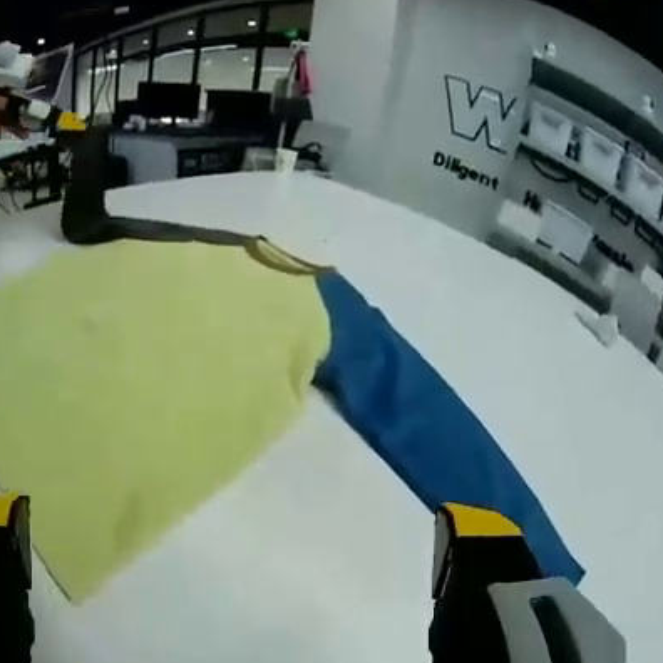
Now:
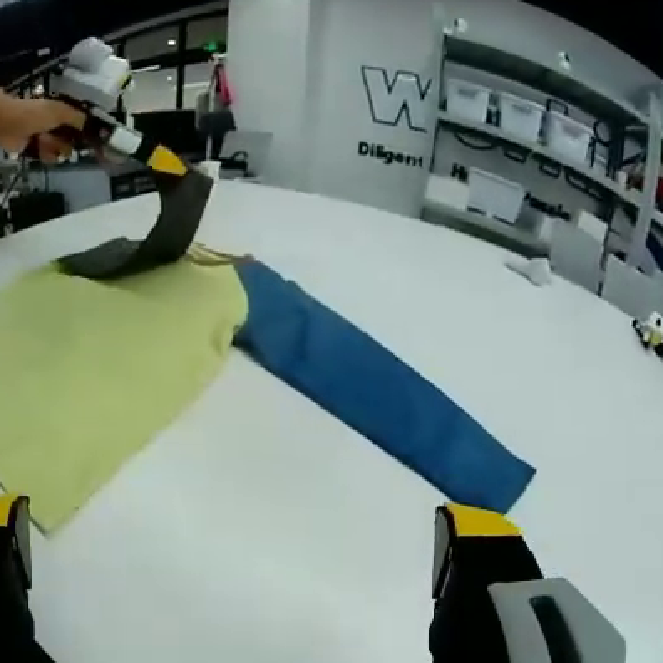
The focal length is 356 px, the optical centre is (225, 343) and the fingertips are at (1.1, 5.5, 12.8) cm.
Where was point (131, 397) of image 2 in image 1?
[189, 435]
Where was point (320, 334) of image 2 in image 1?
[405, 379]
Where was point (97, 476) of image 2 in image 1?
[140, 537]
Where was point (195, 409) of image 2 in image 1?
[263, 463]
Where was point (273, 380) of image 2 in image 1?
[352, 437]
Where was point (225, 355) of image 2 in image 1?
[302, 396]
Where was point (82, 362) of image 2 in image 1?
[134, 375]
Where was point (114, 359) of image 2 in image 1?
[173, 377]
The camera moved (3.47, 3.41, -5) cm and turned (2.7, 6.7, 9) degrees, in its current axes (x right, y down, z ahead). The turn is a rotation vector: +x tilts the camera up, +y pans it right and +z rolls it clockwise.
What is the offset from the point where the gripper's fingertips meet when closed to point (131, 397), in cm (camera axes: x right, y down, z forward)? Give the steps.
Match in image 1: (189, 435)
Lens distortion: small
With the camera's turn undone = (189, 435) rotated by (-2.7, -6.7, -9) degrees = (162, 463)
Disparity in y = 463 − 397 = 66 px
Pixels from centre = 463 − 343 = 120 px
Depth = (focal length × move down − pixels from centre × move ahead) / disparity = (356 × 3.41 − 120 × (-5)) / 66 = (1213.96 − (-600)) / 66 = 1813.96 / 66 = 27.5 cm
Right of the camera ≈ -7.5 cm
Down from the camera ≈ 4.3 cm
Offset = (right, down, depth) − fingertips = (-7.5, 4.3, 27.5) − (1.1, 5.5, 12.8) = (-8.6, -1.2, 14.7) cm
Is that point where the fingertips would close? no
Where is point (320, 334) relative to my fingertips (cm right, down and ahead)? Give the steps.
Match in image 1: (405, 379)
Lens distortion: too large to triangulate
Depth ≈ 36.1 cm
Right of the camera ≈ 9.9 cm
Down from the camera ≈ -1.0 cm
Offset = (right, down, depth) − fingertips = (9.9, -1.0, 36.1) − (1.1, 5.5, 12.8) = (8.8, -6.5, 23.3) cm
Is that point where the fingertips would close? no
